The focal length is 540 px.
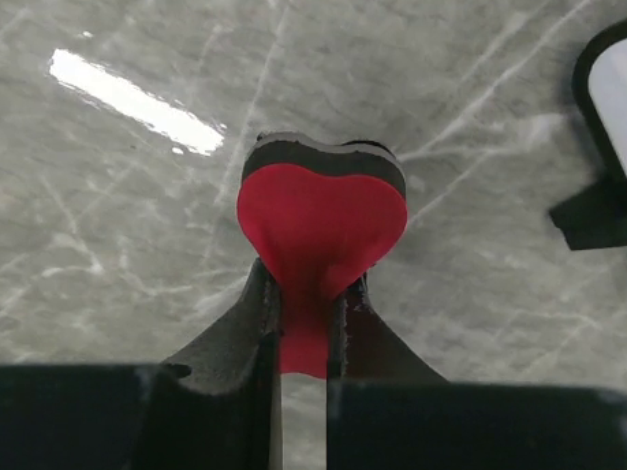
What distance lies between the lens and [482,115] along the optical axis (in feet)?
0.690

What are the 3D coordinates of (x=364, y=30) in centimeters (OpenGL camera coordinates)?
(1.9, 7.6, -19.6)

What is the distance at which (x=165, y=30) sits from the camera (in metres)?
0.194

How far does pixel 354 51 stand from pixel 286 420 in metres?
0.177

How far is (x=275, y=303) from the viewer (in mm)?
113

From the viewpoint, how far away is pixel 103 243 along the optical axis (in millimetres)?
227

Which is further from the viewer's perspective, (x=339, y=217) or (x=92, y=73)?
(x=92, y=73)

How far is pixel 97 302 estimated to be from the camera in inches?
9.36

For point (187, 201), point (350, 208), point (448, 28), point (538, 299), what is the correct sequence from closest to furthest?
1. point (350, 208)
2. point (448, 28)
3. point (187, 201)
4. point (538, 299)

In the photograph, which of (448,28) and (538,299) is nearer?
(448,28)

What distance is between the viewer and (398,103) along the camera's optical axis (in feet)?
0.680

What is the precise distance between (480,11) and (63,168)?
0.172 m

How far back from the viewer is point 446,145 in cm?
21.5

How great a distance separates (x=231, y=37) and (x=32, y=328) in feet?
0.506

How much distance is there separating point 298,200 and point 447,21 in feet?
0.400

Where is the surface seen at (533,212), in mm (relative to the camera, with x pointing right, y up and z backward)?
(96, 10, -228)

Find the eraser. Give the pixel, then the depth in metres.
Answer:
(321, 208), 0.115 metres

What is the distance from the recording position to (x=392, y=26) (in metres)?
0.196
